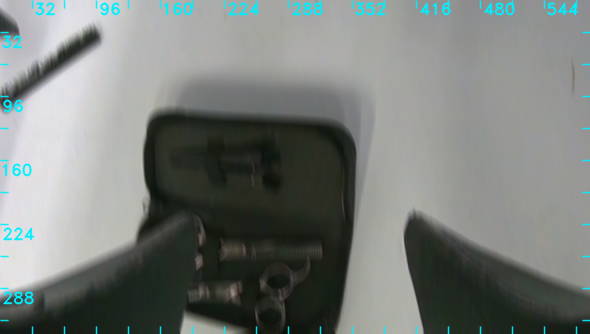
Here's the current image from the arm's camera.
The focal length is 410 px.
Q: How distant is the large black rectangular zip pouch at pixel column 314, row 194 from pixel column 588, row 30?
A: approximately 25.7cm
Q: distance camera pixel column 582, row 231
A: approximately 29.2cm
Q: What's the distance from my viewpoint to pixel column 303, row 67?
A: approximately 40.3cm
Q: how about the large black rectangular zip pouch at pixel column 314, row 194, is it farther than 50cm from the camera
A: no
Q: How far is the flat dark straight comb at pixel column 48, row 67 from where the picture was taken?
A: approximately 53.1cm
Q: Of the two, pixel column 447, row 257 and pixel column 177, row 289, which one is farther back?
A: pixel column 177, row 289
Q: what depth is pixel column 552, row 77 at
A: approximately 32.3cm
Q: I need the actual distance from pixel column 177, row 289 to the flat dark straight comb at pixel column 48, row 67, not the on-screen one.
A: approximately 52.1cm
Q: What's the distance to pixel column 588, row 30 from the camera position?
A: approximately 32.1cm
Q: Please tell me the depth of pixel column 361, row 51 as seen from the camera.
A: approximately 38.6cm
